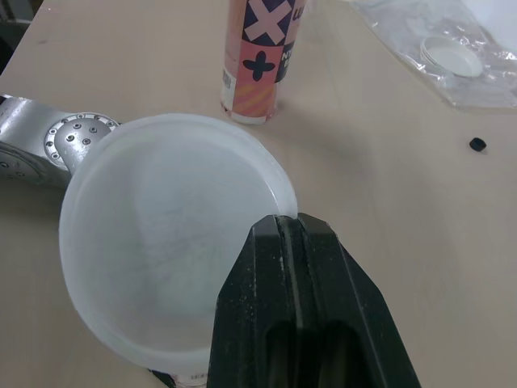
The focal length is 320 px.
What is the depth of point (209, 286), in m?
0.105
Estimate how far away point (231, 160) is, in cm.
10.7
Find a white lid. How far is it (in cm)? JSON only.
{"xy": [166, 198], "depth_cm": 10.8}
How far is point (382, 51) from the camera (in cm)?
49.2
